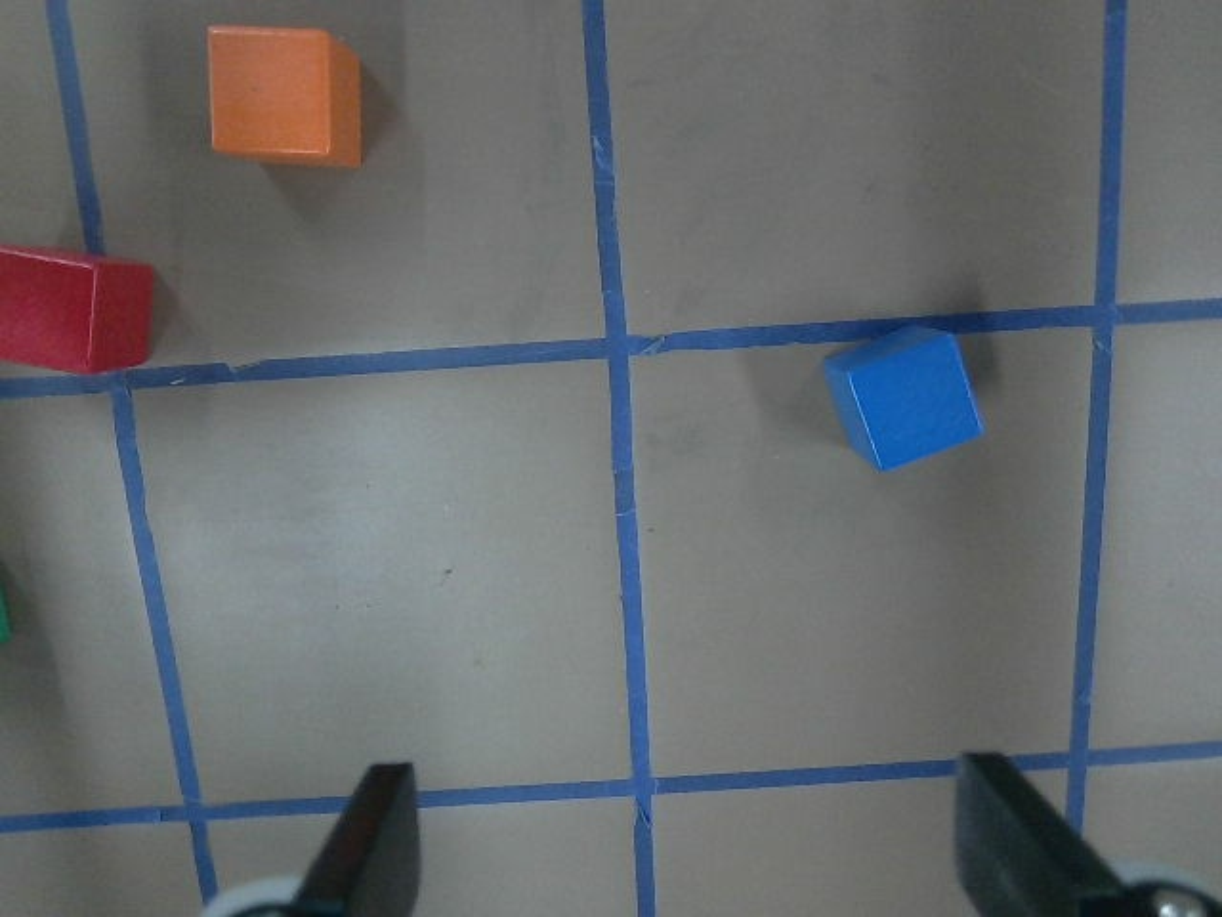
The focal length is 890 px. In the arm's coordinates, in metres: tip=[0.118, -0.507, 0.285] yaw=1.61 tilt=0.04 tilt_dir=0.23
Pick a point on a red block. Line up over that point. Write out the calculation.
Red block: at (73, 310)
Where the gripper would land: (638, 493)
Gap right in the image: about -0.240 m
Gap up in the image: about 0.095 m
Image right, in the arm's axes = (cos(yaw), sin(yaw)) = (cos(1.61), sin(1.61)) = (-0.039, 0.999)
Image up, in the arm's axes = (-sin(yaw), cos(yaw)) = (-0.999, -0.039)
Move = gap right * image right + gap up * image up = -0.240 * (-0.039, 0.999) + 0.095 * (-0.999, -0.039) = (-0.086, -0.243) m
Target = tip + move = (0.118, -0.507) + (-0.086, -0.243) = (0.032, -0.750) m
Distance to move = sqrt((-0.086)^2 + (-0.243)^2) = 0.258 m
Lined up before the move (within 0.02 m)? 0.258 >= 0.02, so no
